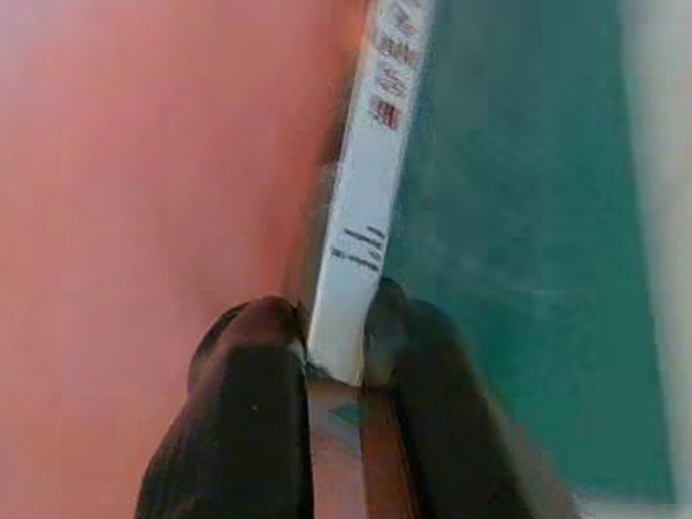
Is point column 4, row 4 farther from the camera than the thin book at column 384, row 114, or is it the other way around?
That's point column 4, row 4.
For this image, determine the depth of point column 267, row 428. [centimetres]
It's about 6.6 centimetres away.
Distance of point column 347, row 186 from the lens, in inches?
It's roughly 3.9 inches from the lens.
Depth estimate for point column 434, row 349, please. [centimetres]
About 7.9 centimetres from the camera.
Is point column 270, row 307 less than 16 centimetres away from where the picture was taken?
yes
